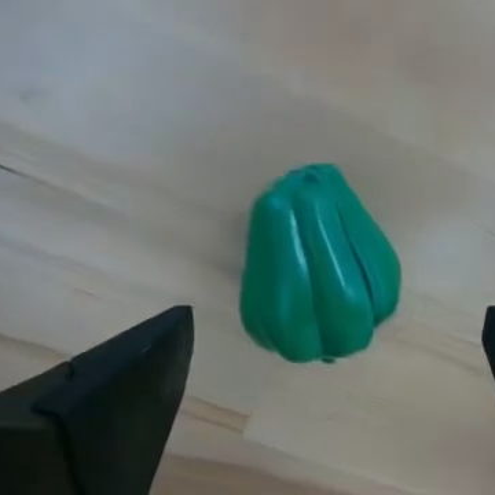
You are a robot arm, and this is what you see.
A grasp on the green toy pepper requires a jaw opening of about 1.7 inches.
